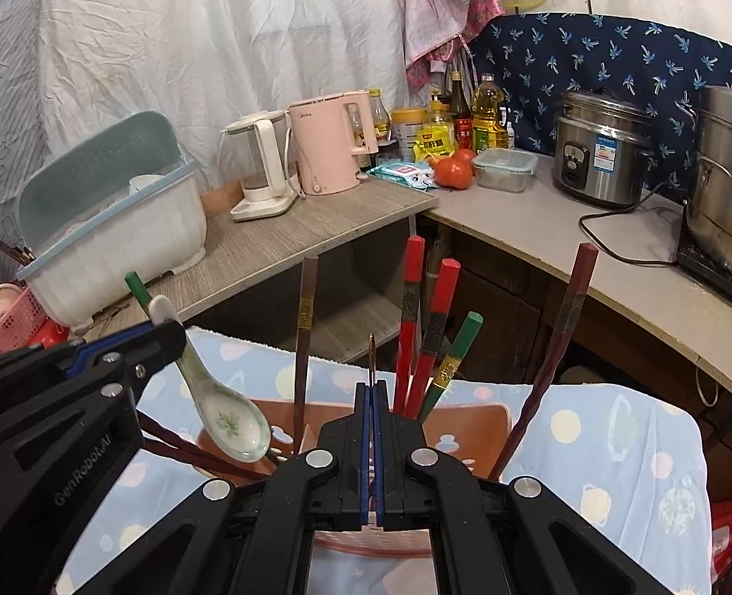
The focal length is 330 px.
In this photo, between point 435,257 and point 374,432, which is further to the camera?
point 435,257

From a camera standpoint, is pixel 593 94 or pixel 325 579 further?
pixel 593 94

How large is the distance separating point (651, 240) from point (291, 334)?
0.92 meters

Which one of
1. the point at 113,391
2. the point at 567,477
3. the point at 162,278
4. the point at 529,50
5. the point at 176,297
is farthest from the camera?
the point at 529,50

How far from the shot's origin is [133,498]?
261 millimetres

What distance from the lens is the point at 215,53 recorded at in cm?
56.1

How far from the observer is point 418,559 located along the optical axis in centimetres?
20.6

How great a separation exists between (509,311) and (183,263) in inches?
28.82

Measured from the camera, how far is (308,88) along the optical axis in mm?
771

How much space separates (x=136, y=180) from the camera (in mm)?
536

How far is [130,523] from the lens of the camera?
235mm

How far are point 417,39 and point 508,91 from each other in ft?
1.22

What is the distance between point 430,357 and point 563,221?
0.60m

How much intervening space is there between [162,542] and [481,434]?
174 mm

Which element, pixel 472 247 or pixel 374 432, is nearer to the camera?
pixel 374 432

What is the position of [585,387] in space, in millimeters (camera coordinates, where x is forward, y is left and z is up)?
(286, -234, -93)

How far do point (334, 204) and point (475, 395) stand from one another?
1.662ft

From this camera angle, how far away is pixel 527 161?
2.268 feet

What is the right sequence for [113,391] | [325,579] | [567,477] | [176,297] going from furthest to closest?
[176,297] > [567,477] > [325,579] > [113,391]

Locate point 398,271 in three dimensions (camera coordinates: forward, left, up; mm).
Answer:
(839, -82, 67)

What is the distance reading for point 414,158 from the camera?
859 mm

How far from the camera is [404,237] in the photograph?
744 mm

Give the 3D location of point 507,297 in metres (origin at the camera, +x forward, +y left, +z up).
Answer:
(0.742, -0.340, 0.002)
